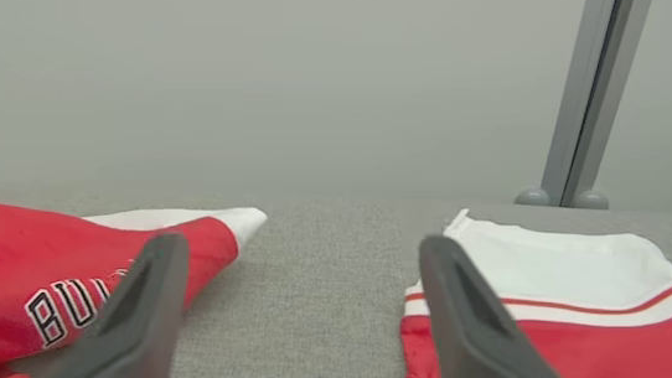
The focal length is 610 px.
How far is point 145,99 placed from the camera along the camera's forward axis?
0.699 meters

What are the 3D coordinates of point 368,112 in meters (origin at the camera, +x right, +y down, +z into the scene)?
(0.038, -0.087, 0.698)

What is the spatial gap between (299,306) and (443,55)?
0.441 metres

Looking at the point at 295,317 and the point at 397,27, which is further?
the point at 397,27

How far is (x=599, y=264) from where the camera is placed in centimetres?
34.5

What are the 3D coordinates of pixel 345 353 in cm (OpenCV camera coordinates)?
(0.4, 7.5, 27.0)

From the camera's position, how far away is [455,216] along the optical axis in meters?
0.396

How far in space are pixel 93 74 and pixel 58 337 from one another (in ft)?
1.693

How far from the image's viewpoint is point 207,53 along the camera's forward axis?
2.205 ft

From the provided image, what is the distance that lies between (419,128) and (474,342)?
63.5cm

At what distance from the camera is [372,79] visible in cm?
68.1

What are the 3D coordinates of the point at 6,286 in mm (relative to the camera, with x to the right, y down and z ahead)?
(-127, 38, 228)

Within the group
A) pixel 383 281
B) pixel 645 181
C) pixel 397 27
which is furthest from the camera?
pixel 645 181

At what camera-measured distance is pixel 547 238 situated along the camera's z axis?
36.9 cm

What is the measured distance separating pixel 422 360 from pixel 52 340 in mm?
152

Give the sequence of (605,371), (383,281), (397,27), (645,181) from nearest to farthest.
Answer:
1. (605,371)
2. (383,281)
3. (397,27)
4. (645,181)

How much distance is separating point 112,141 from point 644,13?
610 millimetres

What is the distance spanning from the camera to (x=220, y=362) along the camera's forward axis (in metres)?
0.262

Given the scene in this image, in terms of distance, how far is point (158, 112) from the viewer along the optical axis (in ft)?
2.314

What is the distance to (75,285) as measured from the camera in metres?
0.238

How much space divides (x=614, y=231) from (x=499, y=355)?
1.151 feet

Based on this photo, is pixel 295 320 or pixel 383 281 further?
pixel 383 281

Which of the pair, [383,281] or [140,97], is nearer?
[383,281]
